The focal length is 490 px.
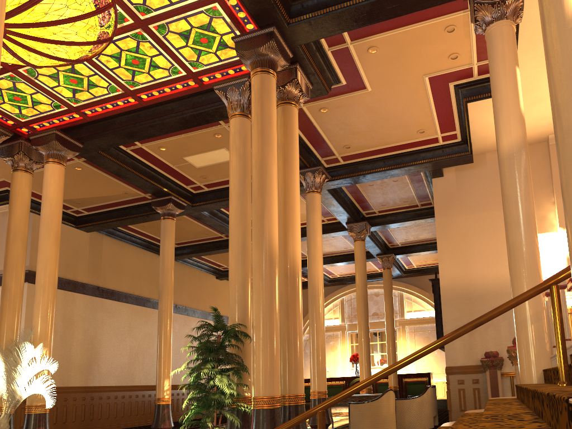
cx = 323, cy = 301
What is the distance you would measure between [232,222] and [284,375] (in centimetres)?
253

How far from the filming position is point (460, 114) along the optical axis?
954 centimetres

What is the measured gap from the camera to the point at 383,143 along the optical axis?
1066 cm

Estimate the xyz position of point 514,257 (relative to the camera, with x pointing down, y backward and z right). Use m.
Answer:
(-0.50, -5.60, 2.18)

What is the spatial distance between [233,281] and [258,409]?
2.20 meters

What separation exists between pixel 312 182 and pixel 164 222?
4.01m

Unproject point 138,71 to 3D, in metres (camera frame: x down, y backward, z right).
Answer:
(-3.73, -7.90, -3.07)

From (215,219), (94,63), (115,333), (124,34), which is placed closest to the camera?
(124,34)

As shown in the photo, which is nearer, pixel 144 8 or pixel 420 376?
pixel 144 8

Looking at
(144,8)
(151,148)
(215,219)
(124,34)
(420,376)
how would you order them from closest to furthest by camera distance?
(144,8), (124,34), (151,148), (215,219), (420,376)

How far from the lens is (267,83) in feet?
22.1

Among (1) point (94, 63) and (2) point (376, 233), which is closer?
(1) point (94, 63)

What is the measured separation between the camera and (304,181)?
36.3ft

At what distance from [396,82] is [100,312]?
11053 millimetres

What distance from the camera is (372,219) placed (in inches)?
600

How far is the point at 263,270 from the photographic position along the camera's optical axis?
625 cm

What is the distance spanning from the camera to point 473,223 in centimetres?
1137

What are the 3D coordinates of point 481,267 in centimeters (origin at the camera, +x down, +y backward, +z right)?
(-78, -1116, 360)

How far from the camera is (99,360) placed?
1463cm

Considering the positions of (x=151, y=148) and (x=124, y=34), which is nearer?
(x=124, y=34)

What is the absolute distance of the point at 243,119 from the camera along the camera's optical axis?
7790 mm

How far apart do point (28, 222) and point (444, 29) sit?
26.7 feet

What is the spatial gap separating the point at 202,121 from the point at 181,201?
3905mm
